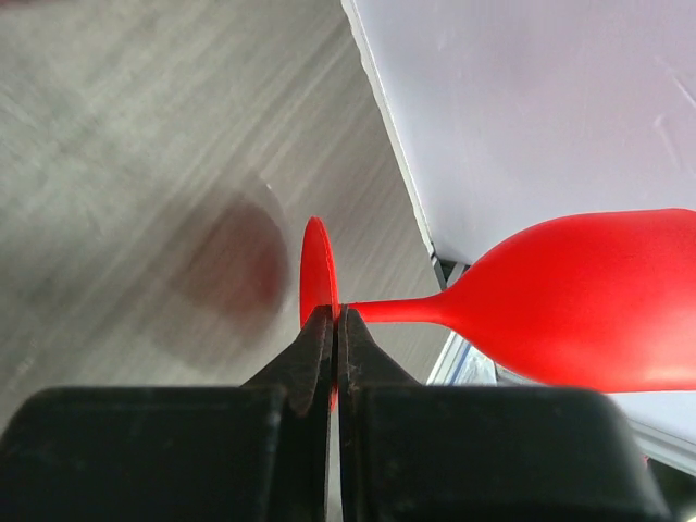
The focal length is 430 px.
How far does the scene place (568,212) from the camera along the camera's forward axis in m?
0.300

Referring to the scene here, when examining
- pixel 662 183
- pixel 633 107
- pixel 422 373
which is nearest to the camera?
pixel 633 107

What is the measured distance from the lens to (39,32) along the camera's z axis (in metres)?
0.103

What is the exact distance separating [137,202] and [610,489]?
138 millimetres

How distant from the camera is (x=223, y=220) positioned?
0.162 metres

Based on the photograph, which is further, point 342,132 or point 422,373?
point 422,373

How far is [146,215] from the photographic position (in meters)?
0.137

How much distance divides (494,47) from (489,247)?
0.669ft

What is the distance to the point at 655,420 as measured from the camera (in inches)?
19.08

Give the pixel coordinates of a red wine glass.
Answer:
(587, 306)

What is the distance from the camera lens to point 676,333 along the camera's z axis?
13.2 cm

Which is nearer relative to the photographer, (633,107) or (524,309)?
(524,309)

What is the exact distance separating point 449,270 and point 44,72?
39.6 cm

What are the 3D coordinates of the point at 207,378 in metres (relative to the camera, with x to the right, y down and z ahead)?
(-0.056, 0.047, 0.176)

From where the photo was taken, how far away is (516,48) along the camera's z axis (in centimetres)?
22.0

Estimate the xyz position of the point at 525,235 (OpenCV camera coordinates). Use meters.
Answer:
(0.071, -0.012, 0.164)

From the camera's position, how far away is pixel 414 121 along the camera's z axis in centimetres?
29.3

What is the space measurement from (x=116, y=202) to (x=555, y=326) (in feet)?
0.477
